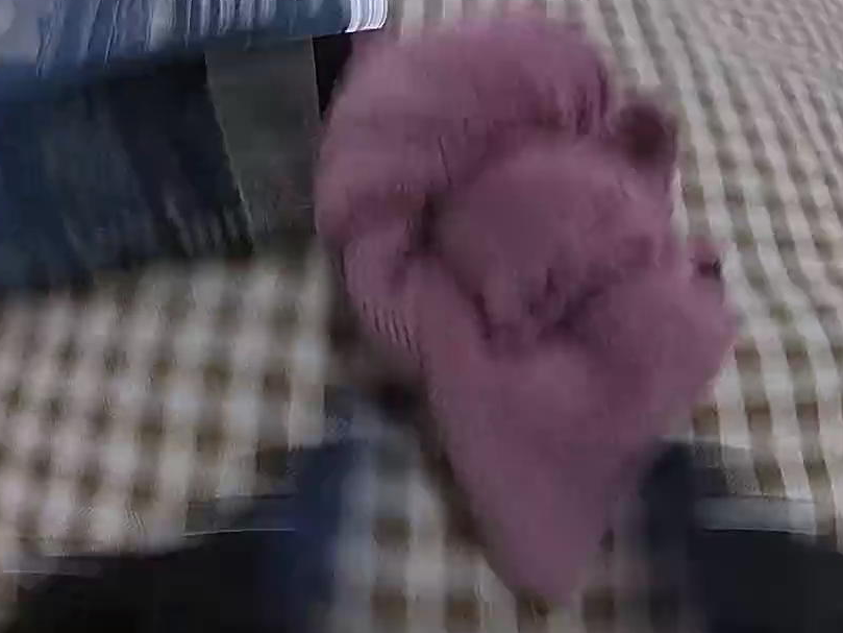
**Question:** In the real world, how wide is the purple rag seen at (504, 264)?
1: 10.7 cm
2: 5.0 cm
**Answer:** 2

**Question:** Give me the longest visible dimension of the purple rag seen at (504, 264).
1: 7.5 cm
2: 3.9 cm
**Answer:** 1

